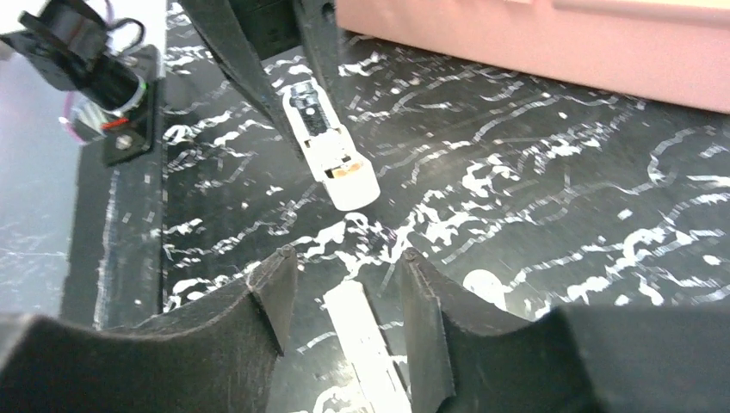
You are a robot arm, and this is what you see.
Who's farther from the camera here, point (14, 165) or point (87, 283)?
Answer: point (14, 165)
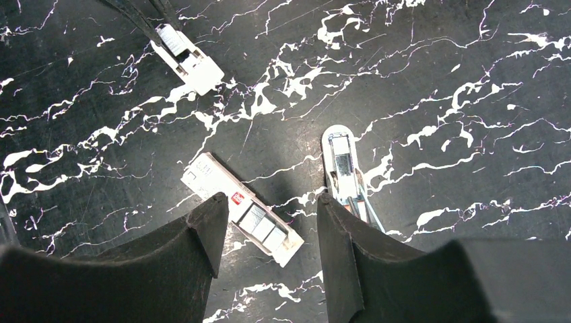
Who's farther from the camera here, point (349, 301) or point (484, 130)?
Answer: point (484, 130)
